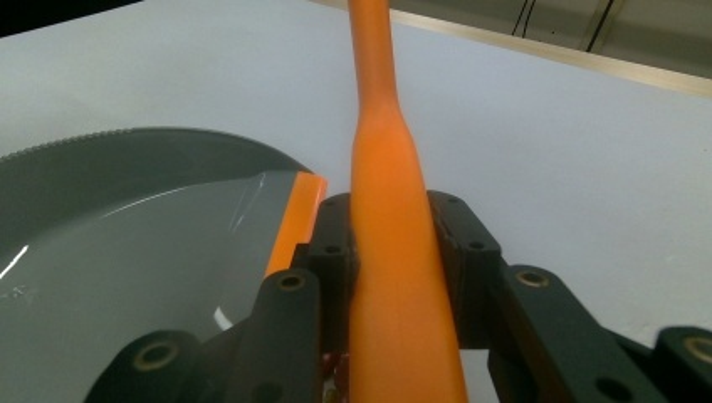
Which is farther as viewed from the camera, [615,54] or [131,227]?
[615,54]

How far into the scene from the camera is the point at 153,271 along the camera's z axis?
0.530ft

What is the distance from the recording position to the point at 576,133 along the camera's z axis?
24.4 cm

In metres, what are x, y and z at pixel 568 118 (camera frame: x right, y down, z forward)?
(0.151, -0.058, 0.258)

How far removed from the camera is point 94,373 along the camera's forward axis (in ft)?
0.43

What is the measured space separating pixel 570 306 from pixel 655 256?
0.15 meters

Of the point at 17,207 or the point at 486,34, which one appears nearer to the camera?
the point at 17,207

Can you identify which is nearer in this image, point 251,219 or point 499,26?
point 251,219

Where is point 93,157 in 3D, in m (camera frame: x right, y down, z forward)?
(-0.131, -0.022, 0.182)

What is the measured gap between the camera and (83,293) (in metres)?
0.15

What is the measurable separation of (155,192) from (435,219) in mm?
164

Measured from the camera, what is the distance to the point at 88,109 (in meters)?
0.26

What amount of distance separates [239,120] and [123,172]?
85 millimetres

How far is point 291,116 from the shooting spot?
0.26 metres

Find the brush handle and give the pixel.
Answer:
(387, 209)

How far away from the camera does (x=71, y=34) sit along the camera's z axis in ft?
1.18

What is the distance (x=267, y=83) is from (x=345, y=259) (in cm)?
24.9

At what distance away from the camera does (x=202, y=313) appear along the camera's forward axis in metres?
0.15

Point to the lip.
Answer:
[294,220]
